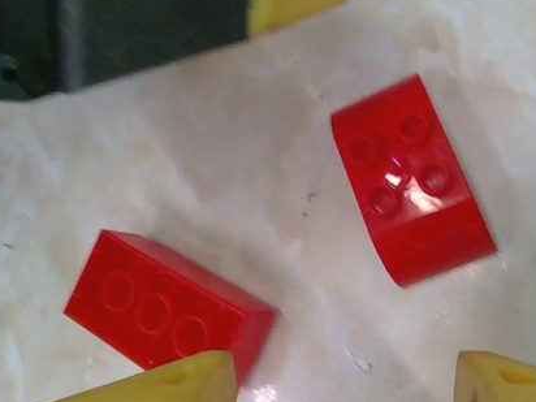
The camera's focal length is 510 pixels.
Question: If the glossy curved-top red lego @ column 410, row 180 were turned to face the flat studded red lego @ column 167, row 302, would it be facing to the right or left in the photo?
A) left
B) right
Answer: A

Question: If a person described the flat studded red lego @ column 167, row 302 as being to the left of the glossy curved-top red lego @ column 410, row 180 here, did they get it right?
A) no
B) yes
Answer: B

